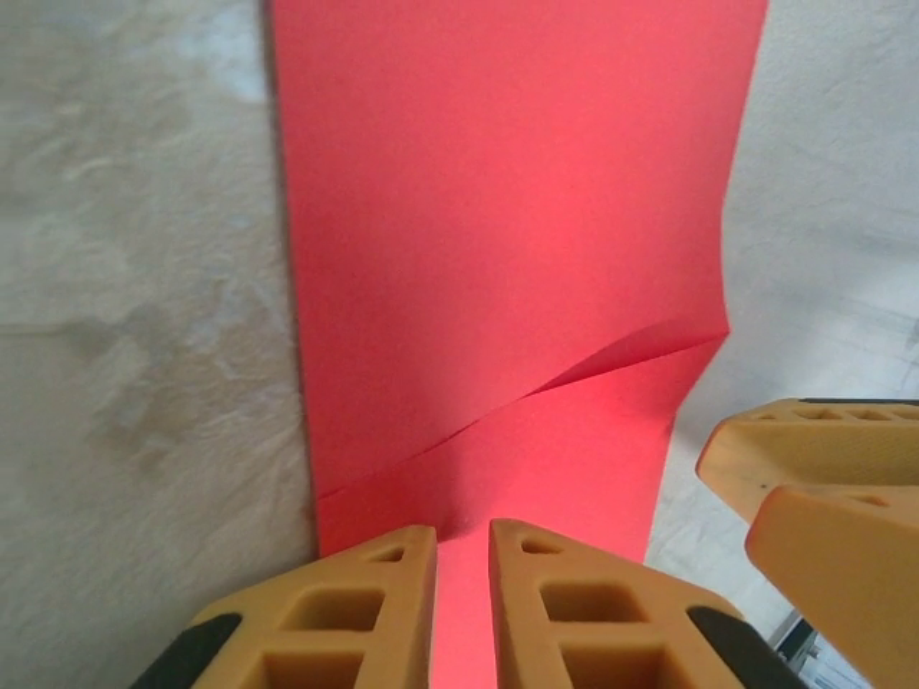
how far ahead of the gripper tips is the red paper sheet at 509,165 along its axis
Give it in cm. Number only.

1.1

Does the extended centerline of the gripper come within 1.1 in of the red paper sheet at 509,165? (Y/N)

N

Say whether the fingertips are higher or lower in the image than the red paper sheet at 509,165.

lower

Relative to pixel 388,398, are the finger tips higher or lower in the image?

lower

